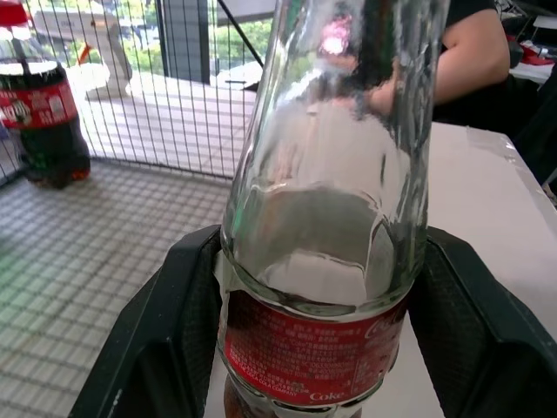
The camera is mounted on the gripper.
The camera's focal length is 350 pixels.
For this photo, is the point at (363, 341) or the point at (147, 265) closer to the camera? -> point at (363, 341)
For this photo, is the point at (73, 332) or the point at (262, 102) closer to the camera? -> point at (262, 102)
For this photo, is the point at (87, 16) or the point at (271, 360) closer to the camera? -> point at (271, 360)
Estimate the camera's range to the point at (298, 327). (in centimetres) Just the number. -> 6.8
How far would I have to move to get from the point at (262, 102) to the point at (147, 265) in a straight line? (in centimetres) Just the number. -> 22.2
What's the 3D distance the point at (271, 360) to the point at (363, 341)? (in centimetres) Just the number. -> 2.0
